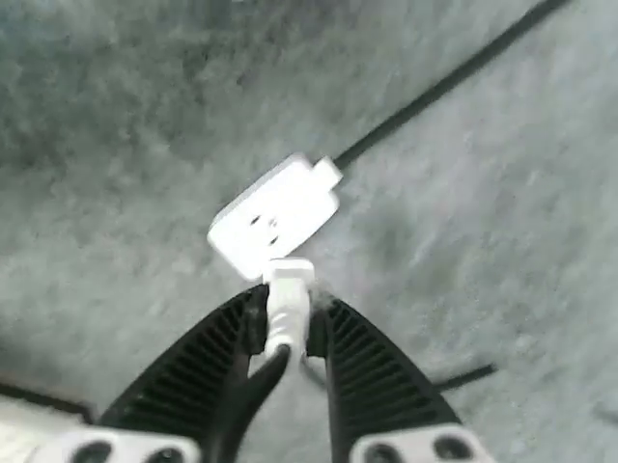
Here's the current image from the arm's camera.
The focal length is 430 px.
[request] What's the distance to the white outlet socket at (274, 216) from the camera position?
1) 9 centimeters
2) 19 centimeters
[reply] 2
[request] Distance of the white two-prong plug at (288, 279) from the lens?
1) 13 centimeters
2) 26 centimeters
[reply] 1
[request] Measure the straight-line distance from the white two-prong plug at (288, 279) to the point at (562, 408).
1) 21 centimeters
2) 45 centimeters
3) 4 centimeters
4) 10 centimeters
[reply] 1
[request] which of the point at (385, 139) and the point at (562, 408) does the camera see from farther away
1) the point at (385, 139)
2) the point at (562, 408)
[reply] 2
[request] What's the range from the camera to the point at (34, 109)?
1) 10 centimeters
2) 18 centimeters
[reply] 2
[request] Depth to the point at (289, 247), please.
1) 11 centimeters
2) 20 centimeters
[reply] 2
[request] Depth estimate for the point at (407, 66), please.
1) 4 centimeters
2) 39 centimeters
3) 8 centimeters
4) 18 centimeters
[reply] 4
[request] Please tell me the depth of the point at (196, 56) as seen from the camera.
1) 17 centimeters
2) 38 centimeters
3) 82 centimeters
4) 8 centimeters
[reply] 1
